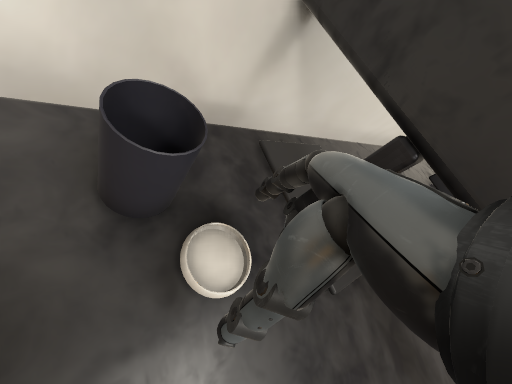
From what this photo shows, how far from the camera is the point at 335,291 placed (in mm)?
281

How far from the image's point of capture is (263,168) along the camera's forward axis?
343 millimetres

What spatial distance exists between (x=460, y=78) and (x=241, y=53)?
1.144ft

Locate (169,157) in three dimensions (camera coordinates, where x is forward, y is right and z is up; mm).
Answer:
(140, -57, 23)

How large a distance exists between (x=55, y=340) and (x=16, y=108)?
0.202m

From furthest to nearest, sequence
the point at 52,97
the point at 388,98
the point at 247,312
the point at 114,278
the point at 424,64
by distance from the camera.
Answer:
1. the point at 52,97
2. the point at 388,98
3. the point at 424,64
4. the point at 114,278
5. the point at 247,312

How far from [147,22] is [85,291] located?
0.365 metres

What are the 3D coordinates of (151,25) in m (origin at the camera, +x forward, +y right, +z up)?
(0.324, -0.158, 0.252)

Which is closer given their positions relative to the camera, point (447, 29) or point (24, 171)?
point (24, 171)

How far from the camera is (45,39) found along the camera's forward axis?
0.292 metres

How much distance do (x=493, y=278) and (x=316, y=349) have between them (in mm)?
253

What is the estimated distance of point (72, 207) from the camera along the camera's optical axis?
181mm

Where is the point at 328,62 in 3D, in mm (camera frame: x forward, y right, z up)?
(530, 180, 322)

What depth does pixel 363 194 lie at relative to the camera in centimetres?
7.5

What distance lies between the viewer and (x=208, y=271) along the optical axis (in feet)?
0.699

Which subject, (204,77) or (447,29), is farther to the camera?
(204,77)

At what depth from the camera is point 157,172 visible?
0.493ft

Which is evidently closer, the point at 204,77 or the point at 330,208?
the point at 330,208

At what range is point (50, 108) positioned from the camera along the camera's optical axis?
0.693 feet

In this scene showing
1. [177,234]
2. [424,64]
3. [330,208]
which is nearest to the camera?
[330,208]

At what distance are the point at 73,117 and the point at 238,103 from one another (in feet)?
1.239

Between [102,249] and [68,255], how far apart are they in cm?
2.1

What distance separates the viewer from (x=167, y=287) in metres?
0.189
